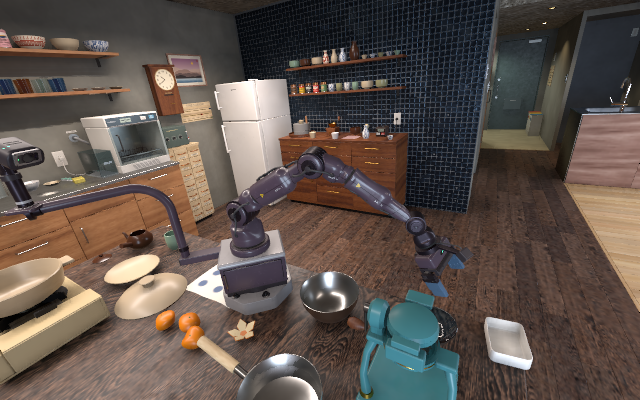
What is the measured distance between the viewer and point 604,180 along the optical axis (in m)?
3.311

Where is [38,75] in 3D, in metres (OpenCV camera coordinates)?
(-2.129, -0.941, 2.082)

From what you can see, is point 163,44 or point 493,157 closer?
point 163,44

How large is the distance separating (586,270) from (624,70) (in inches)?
191.79

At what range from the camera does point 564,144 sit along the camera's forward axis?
3.734m

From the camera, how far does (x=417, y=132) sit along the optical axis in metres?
2.900

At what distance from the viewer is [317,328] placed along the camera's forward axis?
2.645ft

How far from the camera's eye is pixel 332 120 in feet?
10.138

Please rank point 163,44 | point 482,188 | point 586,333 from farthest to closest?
point 482,188 → point 163,44 → point 586,333

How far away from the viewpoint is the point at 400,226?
281.9cm

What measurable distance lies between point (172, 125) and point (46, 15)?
117.2cm

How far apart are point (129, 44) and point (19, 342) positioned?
9.083ft

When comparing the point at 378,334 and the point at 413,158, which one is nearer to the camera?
the point at 378,334

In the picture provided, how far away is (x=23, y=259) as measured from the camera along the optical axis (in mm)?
1746

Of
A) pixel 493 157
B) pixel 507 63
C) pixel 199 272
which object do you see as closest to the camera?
pixel 199 272

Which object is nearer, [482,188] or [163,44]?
[163,44]

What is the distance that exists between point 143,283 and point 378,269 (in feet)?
5.493

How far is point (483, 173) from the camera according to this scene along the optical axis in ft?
13.393

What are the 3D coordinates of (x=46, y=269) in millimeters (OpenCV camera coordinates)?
(-955, 243, 961)

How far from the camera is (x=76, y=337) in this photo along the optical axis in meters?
0.847

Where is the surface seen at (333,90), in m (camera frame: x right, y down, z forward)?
(0.150, -1.213, 3.051)

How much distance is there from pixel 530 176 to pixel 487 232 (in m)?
1.937

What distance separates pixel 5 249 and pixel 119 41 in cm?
192.5
